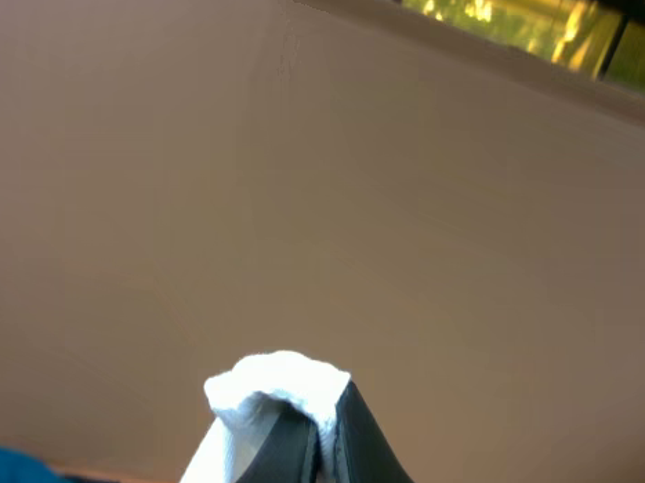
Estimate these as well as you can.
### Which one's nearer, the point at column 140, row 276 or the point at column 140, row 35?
The point at column 140, row 35

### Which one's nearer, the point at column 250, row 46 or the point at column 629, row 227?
The point at column 250, row 46

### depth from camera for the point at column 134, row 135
~57.2 centimetres

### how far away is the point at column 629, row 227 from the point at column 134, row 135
~70.6 centimetres

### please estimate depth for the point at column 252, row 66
~55.2 centimetres

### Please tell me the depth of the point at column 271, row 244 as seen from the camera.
~63.1 centimetres

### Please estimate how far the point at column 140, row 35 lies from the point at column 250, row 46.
~13.0 centimetres

